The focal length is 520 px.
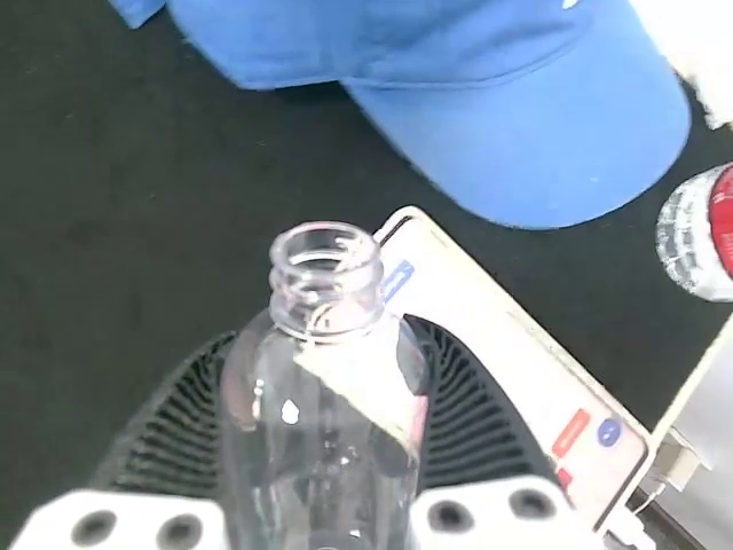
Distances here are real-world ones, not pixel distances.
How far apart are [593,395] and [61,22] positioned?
28.2cm

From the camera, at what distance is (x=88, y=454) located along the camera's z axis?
0.663 ft

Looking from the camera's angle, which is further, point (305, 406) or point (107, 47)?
point (107, 47)

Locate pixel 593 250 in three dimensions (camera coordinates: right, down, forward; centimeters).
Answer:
(11.1, -0.9, 24.7)

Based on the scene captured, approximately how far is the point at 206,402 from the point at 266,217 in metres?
0.131

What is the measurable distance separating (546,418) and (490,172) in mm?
112

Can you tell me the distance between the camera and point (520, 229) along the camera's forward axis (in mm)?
243

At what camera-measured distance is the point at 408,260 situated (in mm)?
228

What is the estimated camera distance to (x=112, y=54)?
0.222 metres

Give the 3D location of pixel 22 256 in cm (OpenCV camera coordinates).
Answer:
(-13.3, -0.5, 20.6)

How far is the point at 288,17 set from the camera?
19.1cm

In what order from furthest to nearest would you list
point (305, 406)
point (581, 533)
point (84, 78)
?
1. point (84, 78)
2. point (305, 406)
3. point (581, 533)

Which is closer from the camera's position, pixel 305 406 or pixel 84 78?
pixel 305 406

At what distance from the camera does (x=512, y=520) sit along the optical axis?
7.5cm

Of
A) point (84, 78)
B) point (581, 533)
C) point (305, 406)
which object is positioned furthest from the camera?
point (84, 78)

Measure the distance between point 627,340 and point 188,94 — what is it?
228 mm

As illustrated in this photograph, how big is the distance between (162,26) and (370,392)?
0.648 feet

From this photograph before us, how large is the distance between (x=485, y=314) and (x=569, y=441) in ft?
0.216

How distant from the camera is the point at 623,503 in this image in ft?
0.738

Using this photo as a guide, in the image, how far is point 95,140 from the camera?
217mm

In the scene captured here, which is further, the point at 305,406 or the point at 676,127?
the point at 676,127

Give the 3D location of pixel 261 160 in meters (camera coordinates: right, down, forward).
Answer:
(-0.043, -0.047, 0.227)

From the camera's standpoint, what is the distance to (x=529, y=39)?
19.5cm
